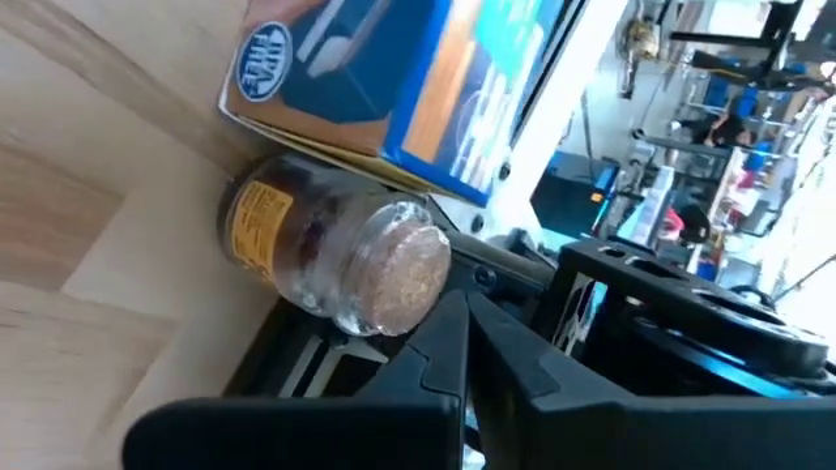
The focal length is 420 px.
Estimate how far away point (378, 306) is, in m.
0.101
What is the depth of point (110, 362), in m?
0.111
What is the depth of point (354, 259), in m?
0.098
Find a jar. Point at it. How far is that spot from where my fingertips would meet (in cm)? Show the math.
Where the fingertips would meet: pixel (467, 310), depth ≈ 10.9 cm
Jar: pixel (337, 239), depth ≈ 10.0 cm
Ahead = object depth − fingertip depth = 10.0 − 10.9 = -0.9 cm
Right of the fingertips ≈ -3.1 cm
Down from the fingertips ≈ -1.8 cm
Straight-line distance = √(ahead² + right² + down²) = √((-0.9)² + (-3.1)² + (-1.8)²) = 3.7 cm
